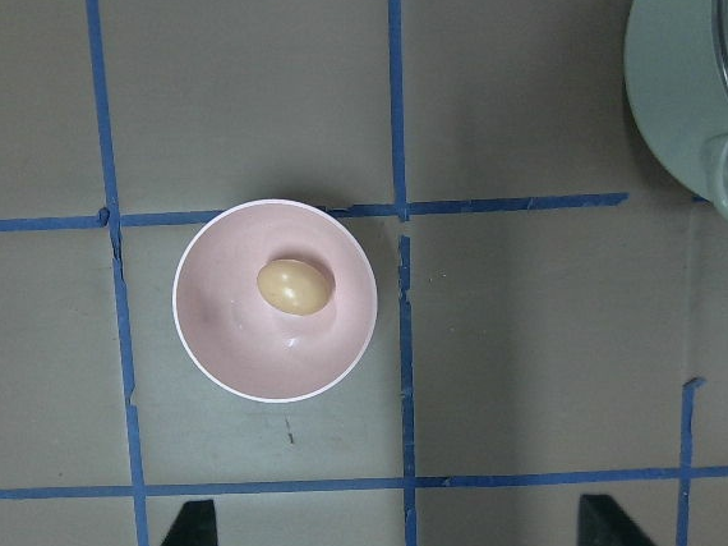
* **distance, fingertips to the egg (centimetres):** 31.1
